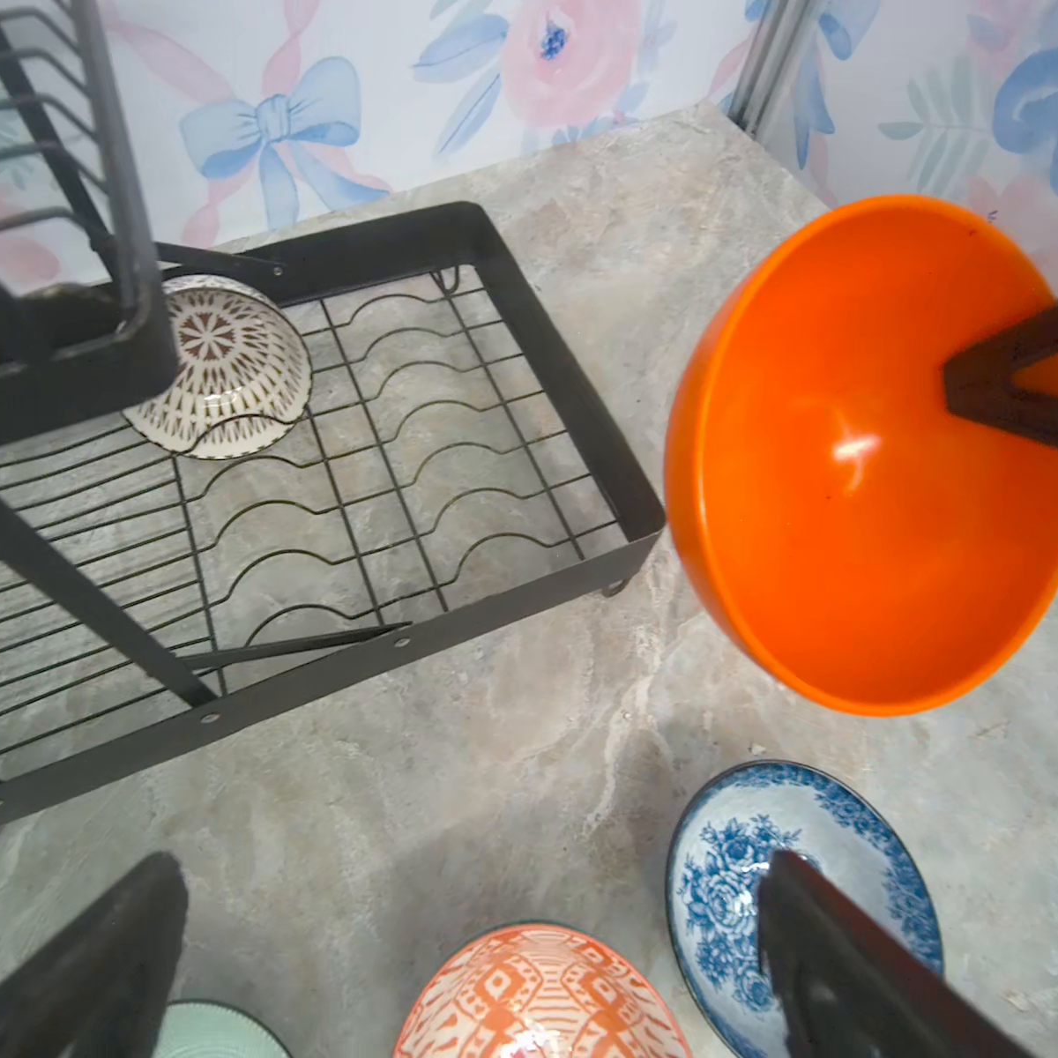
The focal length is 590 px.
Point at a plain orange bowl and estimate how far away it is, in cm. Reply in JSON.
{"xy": [876, 526], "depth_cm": 17.1}
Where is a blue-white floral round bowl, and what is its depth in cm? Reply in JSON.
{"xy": [764, 806], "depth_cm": 30.0}
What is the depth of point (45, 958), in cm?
7.1
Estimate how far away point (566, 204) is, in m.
0.549
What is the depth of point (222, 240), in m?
0.513
